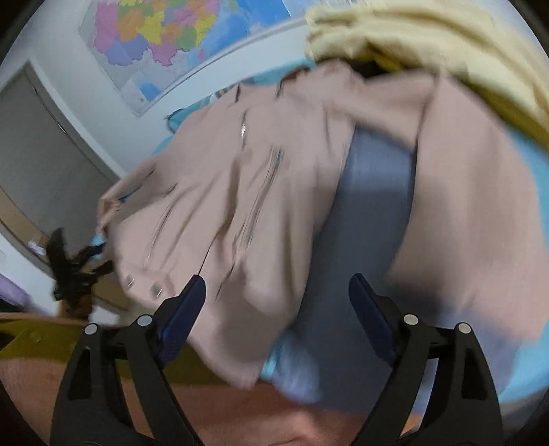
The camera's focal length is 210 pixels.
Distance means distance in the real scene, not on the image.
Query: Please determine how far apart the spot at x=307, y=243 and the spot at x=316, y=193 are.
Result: 1.8 in
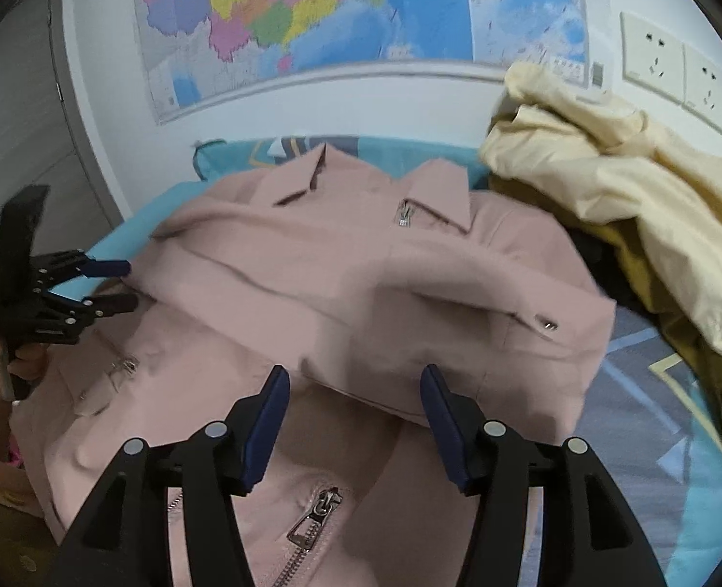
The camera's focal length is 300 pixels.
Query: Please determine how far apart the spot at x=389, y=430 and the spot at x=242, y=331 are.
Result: 4.4 in
